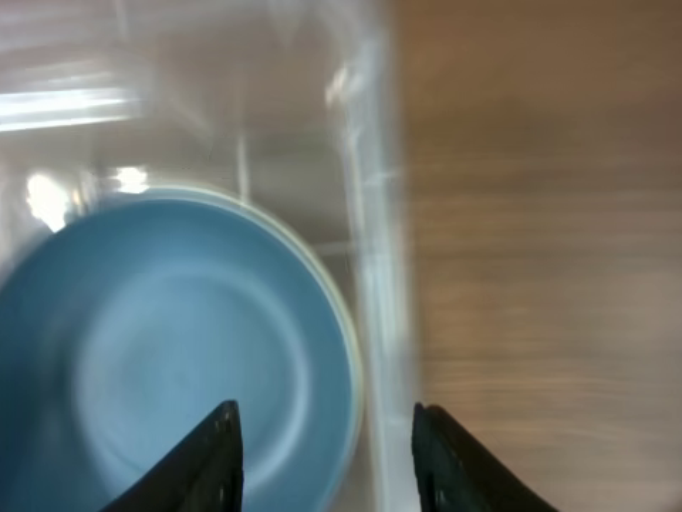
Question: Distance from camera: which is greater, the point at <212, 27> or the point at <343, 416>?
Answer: The point at <212, 27>.

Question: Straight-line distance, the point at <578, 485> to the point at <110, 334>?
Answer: ~28.6cm.

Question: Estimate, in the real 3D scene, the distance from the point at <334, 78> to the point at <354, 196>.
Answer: ~7.2cm.

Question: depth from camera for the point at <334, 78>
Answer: ~27.6cm.

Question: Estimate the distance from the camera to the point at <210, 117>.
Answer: ~28.3cm.

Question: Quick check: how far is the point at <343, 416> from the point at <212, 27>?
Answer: ~24.2cm.

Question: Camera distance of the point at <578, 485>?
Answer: ~26.6cm.

